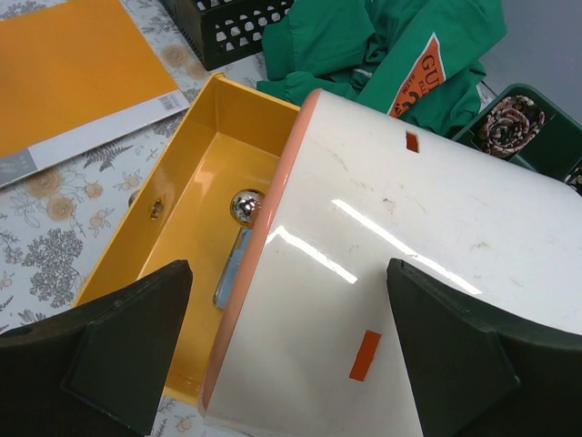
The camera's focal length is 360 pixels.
1. Farther one, the point at (541,326) or the point at (273,361)? Answer in JSON.
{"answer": "point at (273,361)"}
2. What's the range from the camera to the point at (8,172)? Measure in millimeters. No need to be exact. Answer in JSON.
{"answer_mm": 387}
3. What's the range from the camera to the point at (452,68)? Measure in millimeters. No need to be exact. Answer in JSON.
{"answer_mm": 422}
4. How far is the point at (336,282) away from the point at (196,373)? Measure in millimeters. No need to be exact. Answer in JSON.
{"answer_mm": 169}
